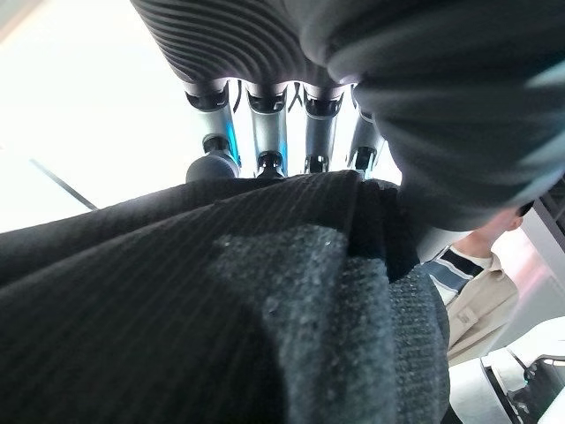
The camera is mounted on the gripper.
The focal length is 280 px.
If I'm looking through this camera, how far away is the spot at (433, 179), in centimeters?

6.7 centimeters

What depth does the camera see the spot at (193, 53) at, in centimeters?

8.4 centimeters

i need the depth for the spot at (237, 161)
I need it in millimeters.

147 millimeters

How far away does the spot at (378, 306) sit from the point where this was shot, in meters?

0.059 meters

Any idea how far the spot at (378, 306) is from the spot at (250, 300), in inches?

1.1 inches

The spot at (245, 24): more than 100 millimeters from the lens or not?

no

